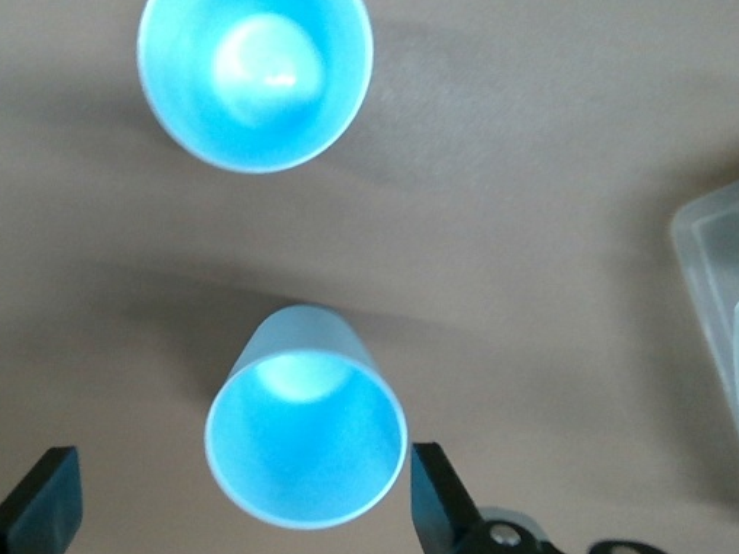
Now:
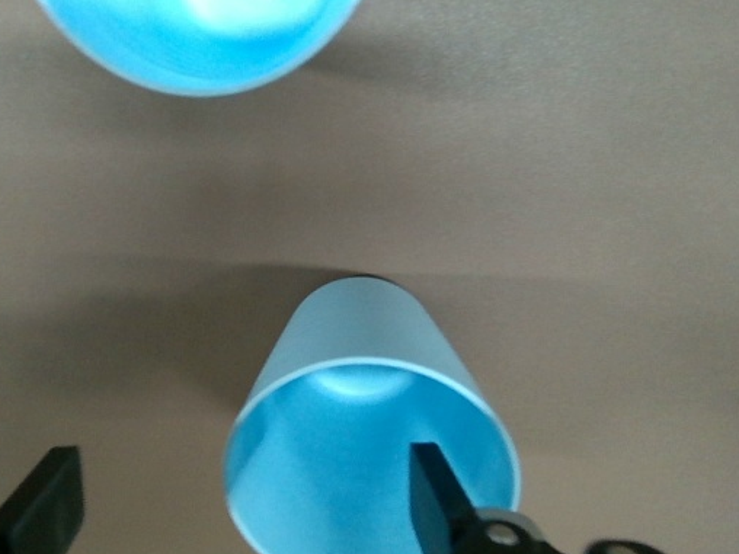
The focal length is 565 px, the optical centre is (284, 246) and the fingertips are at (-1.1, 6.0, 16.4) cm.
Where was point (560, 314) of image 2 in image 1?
[450, 350]
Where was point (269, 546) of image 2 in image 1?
[235, 489]
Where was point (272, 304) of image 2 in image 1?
[241, 317]
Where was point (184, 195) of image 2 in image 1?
[182, 225]
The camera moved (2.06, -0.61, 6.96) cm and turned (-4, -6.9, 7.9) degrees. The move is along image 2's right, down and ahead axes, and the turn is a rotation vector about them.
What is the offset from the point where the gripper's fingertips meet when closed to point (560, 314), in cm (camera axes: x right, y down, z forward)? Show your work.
Same point in image 1: (450, 350)
Lens distortion: small
Without the rotation = (450, 350) rotated by (4, 6.9, -7.9) degrees = (536, 284)
Parallax in y = 284 − 314 = -30 px
Pixels from centre = 284 − 246 = 38 px
Depth = (focal length × move down − pixels from centre × move ahead) ÷ parallax = (565 × (-0.61) − 38 × 6.96) ÷ (-30) = (-344.65 − 264.48) ÷ (-30) = -609.13 ÷ (-30) = 20.3 cm
Right of the camera = (x − centre x) × depth ÷ focal length = (560 − 284) × 20.3 ÷ 565 = 9.9 cm
Down from the camera = (y − centre y) × depth ÷ focal length = (314 − 246) × 20.3 ÷ 565 = 2.4 cm
From the fingertips = (right, down, depth) − fingertips = (9.9, 2.4, 20.3) − (-1.1, 6.0, 16.4) = (11.0, -3.6, 3.9) cm
Between the fingers? no
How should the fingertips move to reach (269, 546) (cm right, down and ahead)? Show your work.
Same point in image 1: (235, 489)
Lens distortion: small
Without the rotation = (235, 489) rotated by (4, 6.9, -7.9) degrees = (334, 443)
Parallax in y = 443 − 546 = -103 px
Pixels from centre = 443 − 246 = 197 px
Depth = (focal length × move down − pixels from centre × move ahead) ÷ parallax = (565 × (-0.61) − 197 × 6.96) ÷ (-103) = (-344.65 − 1371.12) ÷ (-103) = -1715.77 ÷ (-103) = 16.7 cm
Right of the camera = (x − centre x) × depth ÷ focal length = (269 − 284) × 16.7 ÷ 565 = -0.4 cm
Down from the camera = (y − centre y) × depth ÷ focal length = (546 − 246) × 16.7 ÷ 565 = 8.9 cm
From the fingertips = (right, down, depth) − fingertips = (-0.4, 8.9, 16.7) − (-1.1, 6.0, 16.4) = (0.7, 2.9, 0.3) cm
Between the fingers? no
